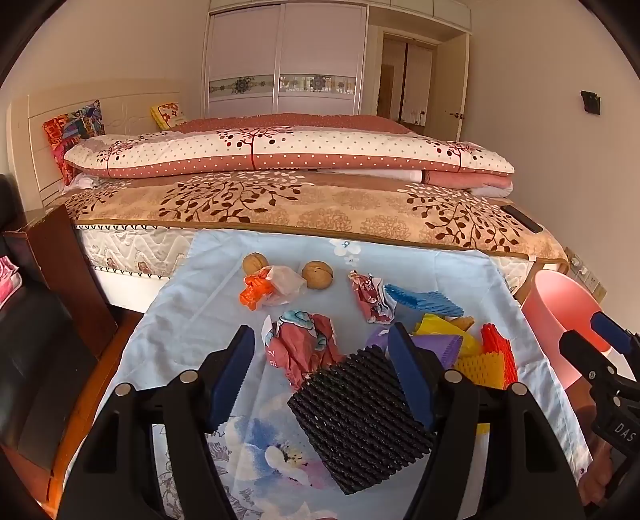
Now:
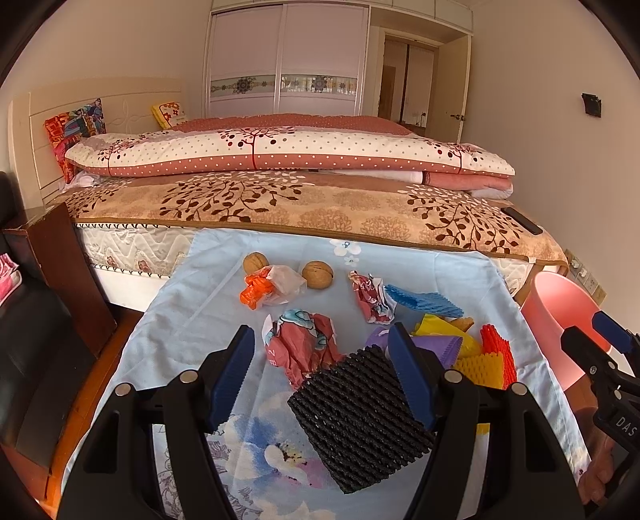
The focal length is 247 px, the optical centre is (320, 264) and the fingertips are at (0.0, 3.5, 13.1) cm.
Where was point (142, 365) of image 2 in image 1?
[143, 366]
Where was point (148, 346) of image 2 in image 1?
[148, 348]
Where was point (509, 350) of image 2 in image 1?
[510, 349]
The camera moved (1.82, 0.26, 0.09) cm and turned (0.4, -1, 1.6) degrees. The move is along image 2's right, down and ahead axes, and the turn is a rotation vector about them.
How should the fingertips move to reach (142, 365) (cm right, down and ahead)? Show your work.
Same point in image 1: (143, 366)
Lens distortion: too large to triangulate
Depth by eye: about 18.1 cm
Right of the camera: about -17.6 cm
Down from the camera: about 10.0 cm
Offset = (right, down, depth) - fingertips = (-17.6, 10.0, 18.1) - (0.0, 3.5, 13.1) = (-17.6, 6.5, 5.0) cm
If I closed now, would that point be between the fingertips? no
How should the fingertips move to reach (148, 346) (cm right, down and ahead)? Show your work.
Same point in image 1: (148, 348)
Lens distortion: too large to triangulate
Depth by eye: about 19.9 cm
Right of the camera: about -17.9 cm
Down from the camera: about 8.6 cm
Offset = (right, down, depth) - fingertips = (-17.9, 8.6, 19.9) - (0.0, 3.5, 13.1) = (-17.9, 5.1, 6.8) cm
If I closed now, would that point be between the fingertips? no
